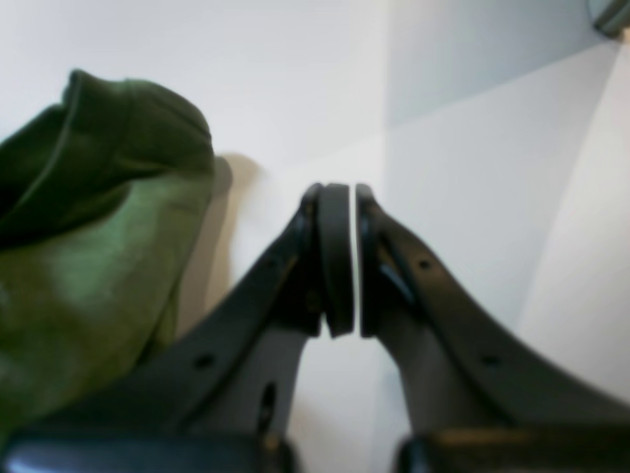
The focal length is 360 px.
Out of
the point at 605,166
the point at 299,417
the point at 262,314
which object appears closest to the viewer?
the point at 262,314

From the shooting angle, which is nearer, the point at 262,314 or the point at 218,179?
the point at 262,314

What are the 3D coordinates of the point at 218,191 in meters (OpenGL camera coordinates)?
(-0.057, 0.027, -0.221)

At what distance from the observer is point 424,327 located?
0.222ft

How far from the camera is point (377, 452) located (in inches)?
6.99

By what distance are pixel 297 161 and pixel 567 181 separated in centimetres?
17.7

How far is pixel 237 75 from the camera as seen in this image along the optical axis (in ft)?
0.80

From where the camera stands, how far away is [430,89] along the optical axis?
242 mm

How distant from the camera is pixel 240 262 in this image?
0.21 metres

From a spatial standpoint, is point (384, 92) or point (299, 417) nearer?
point (299, 417)

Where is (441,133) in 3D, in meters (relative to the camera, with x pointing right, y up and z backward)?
(0.085, 0.069, -0.232)

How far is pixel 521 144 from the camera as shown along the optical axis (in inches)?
9.04

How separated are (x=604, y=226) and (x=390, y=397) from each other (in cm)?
17.4

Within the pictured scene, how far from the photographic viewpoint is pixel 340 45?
0.829ft

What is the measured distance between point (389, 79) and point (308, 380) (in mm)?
199

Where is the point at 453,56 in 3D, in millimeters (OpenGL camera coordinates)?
(99, 129, -249)

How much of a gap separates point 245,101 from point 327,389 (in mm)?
182

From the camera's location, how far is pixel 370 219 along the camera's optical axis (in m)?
0.10

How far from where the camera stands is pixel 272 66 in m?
0.25

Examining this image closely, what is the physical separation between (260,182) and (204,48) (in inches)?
4.22

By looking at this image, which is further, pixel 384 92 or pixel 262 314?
pixel 384 92

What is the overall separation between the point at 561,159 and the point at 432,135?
90 millimetres

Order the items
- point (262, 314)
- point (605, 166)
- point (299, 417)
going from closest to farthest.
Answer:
point (262, 314), point (299, 417), point (605, 166)
